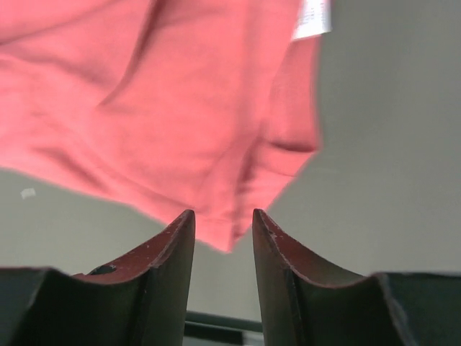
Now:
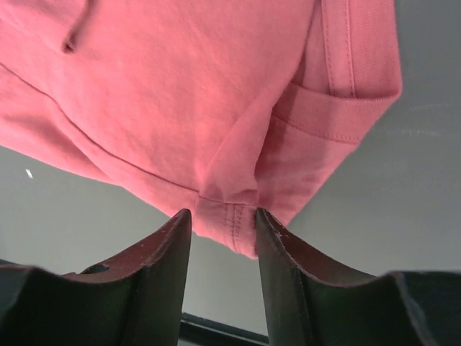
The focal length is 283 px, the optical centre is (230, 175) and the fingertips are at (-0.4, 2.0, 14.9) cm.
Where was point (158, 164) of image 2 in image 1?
[161, 187]
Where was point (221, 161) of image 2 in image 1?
[211, 185]
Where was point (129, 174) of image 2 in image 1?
[139, 194]
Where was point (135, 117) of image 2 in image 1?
[146, 153]
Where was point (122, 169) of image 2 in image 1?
[134, 190]
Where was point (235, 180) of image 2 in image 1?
[221, 198]
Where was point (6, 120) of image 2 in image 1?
[33, 151]
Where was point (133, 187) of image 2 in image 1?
[141, 203]
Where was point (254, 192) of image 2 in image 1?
[233, 207]
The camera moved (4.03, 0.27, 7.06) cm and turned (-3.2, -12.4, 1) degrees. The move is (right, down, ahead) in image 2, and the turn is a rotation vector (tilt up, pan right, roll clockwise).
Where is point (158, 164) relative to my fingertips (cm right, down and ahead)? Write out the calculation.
Match in image 1: (161, 187)
Lens distortion: small
With the camera's turn undone = (161, 187) rotated by (3.2, 12.4, -1) degrees = (224, 172)
Disparity in x = 224 - 158 = 66 px
Pixels from centre = 224 - 230 = -6 px
Depth = (focal length * move right - pixels from centre * move ahead) / disparity = (283 * 4.03 - (-6) * 7.06) / 66 = (1140.49 - (-42.36)) / 66 = 1182.85 / 66 = 17.9 cm
Right of the camera = (x - centre x) * depth / focal length = (158 - 230) * 17.9 / 283 = -4.6 cm
Down from the camera = (y - centre y) * depth / focal length = (164 - 175) * 17.9 / 283 = -0.7 cm
From the fingertips = (right, down, depth) - fingertips = (-4.6, -0.7, 17.9) - (-0.4, 2.0, 14.9) = (-4.2, -2.7, 3.0) cm
Would closing now pinch that exact spot? no
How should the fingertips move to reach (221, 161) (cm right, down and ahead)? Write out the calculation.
Match in image 1: (211, 185)
Lens distortion: small
With the camera's turn undone = (211, 185) rotated by (3.2, 12.4, -1) degrees = (273, 169)
Disparity in x = 273 - 221 = 52 px
Pixels from centre = 273 - 230 = 43 px
Depth = (focal length * move right - pixels from centre * move ahead) / disparity = (283 * 4.03 - 43 * 7.06) / 52 = (1140.49 - 303.58) / 52 = 836.91 / 52 = 16.1 cm
Right of the camera = (x - centre x) * depth / focal length = (221 - 230) * 16.1 / 283 = -0.5 cm
Down from the camera = (y - centre y) * depth / focal length = (161 - 175) * 16.1 / 283 = -0.8 cm
From the fingertips = (right, down, depth) - fingertips = (-0.5, -0.8, 16.1) - (-0.4, 2.0, 14.9) = (-0.1, -2.8, 1.2) cm
Would closing now pinch that exact spot? no
